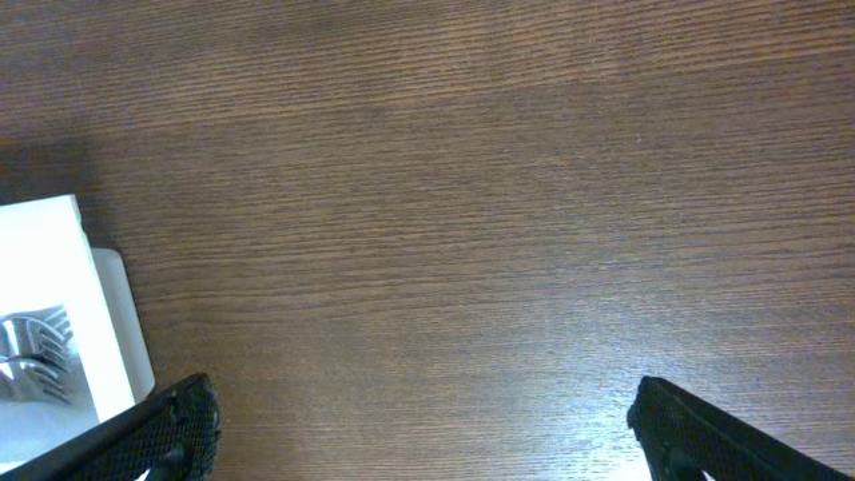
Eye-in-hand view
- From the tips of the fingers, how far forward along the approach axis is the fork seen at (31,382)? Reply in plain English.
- In the gripper's forward direction, the gap from the tips to the fork seen at (31,382) measures 10.6 cm.
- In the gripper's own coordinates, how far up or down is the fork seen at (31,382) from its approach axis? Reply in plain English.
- The gripper's vertical error to the fork seen at (31,382), expressed in its own frame, is 9.7 cm down.
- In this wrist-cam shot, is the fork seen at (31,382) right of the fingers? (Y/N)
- N
